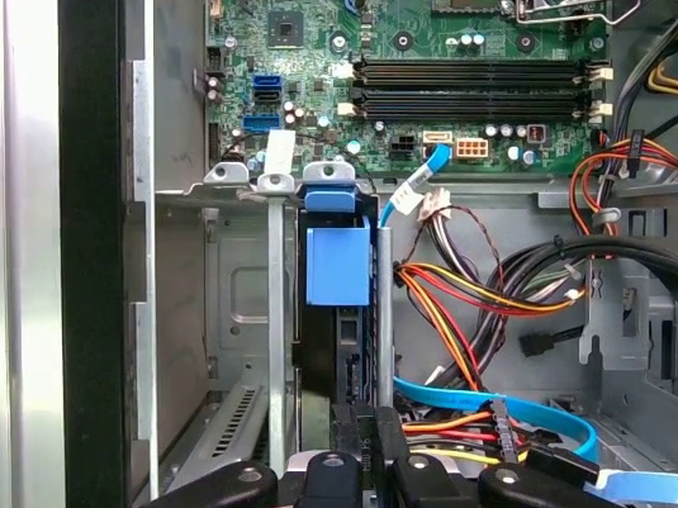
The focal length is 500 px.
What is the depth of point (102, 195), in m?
0.156
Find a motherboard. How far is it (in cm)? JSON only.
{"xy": [370, 38], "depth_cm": 31.3}
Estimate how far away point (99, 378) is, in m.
0.157
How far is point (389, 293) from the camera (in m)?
0.183
